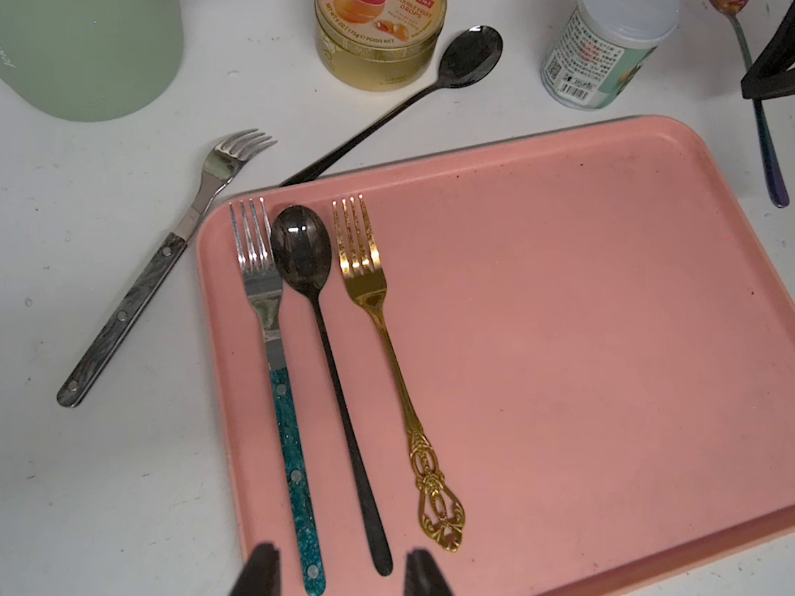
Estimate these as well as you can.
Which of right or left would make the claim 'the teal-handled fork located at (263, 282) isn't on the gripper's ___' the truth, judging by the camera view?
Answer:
right
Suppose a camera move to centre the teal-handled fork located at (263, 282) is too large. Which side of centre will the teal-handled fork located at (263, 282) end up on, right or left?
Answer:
right
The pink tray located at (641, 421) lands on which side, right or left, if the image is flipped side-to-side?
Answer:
left
